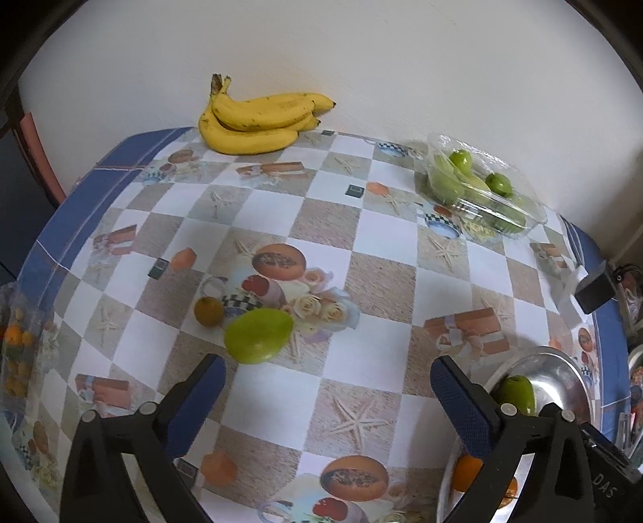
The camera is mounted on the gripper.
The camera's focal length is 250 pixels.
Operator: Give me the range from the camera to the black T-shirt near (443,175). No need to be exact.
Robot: I don't see a black T-shirt.
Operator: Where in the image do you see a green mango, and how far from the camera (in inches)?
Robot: (258,335), 7in
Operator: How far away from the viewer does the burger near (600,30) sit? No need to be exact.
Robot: I don't see the burger anywhere in the frame.
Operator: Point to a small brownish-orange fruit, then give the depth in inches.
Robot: (208,310), 7in
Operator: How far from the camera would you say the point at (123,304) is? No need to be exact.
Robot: It's 8in away.
